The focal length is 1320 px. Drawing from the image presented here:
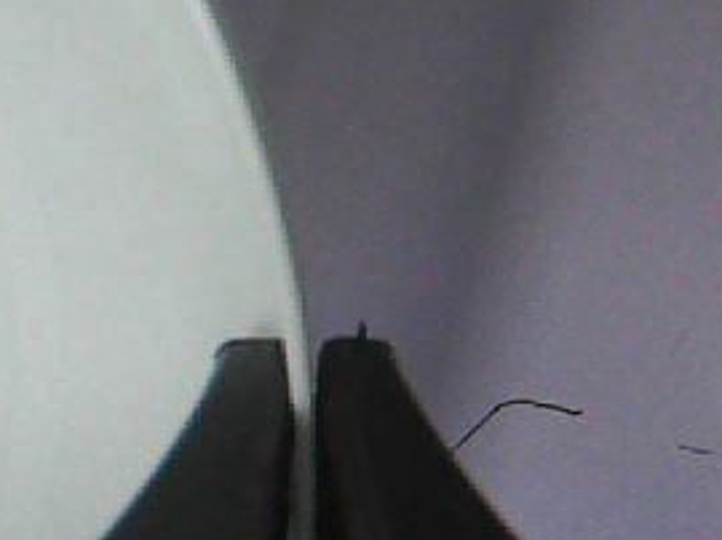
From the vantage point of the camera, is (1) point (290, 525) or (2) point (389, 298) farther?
(2) point (389, 298)

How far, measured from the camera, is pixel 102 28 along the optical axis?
117 millimetres

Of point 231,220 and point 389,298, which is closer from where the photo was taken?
point 231,220

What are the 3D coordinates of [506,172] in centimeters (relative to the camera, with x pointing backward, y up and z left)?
(-130.7, 9.7, -14.4)

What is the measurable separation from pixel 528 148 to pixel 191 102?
1.216 meters

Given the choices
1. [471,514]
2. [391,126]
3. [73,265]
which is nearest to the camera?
[471,514]

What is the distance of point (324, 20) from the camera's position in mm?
1463

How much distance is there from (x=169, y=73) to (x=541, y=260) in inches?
45.35

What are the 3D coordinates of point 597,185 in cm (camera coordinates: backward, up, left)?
(-127.5, 8.1, -22.6)

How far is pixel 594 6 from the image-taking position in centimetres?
137.2

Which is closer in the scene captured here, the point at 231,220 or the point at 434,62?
the point at 231,220

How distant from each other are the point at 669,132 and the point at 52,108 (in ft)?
3.887

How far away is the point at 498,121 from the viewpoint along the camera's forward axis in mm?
1337

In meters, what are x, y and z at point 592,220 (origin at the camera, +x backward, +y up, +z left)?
(-1.258, 0.048, -0.217)

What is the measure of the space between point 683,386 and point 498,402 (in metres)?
0.159

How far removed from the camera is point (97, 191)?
142mm

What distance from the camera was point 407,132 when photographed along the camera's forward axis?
1.361 metres

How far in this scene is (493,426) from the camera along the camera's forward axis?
1192 millimetres

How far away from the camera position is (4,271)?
0.155m

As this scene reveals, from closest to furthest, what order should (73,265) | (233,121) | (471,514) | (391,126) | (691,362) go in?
(471,514), (233,121), (73,265), (691,362), (391,126)

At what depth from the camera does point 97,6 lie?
0.381 ft

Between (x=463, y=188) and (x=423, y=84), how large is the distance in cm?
13.9

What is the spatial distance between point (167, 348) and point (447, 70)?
1.281 m
